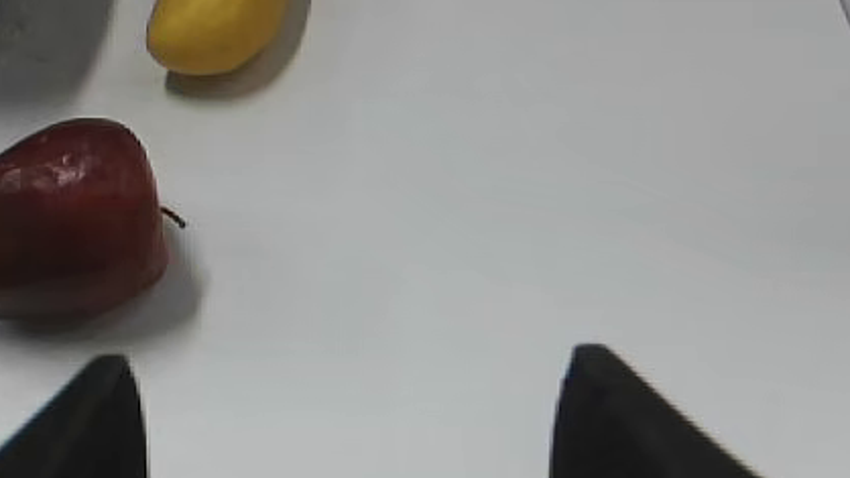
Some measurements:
Prompt: which way to nudge the arm for the red apple, left or right
Response: Left.

Prompt: Compute the distance along the gripper's forward axis from the finger tips to the red apple.
Response: 209 millimetres.

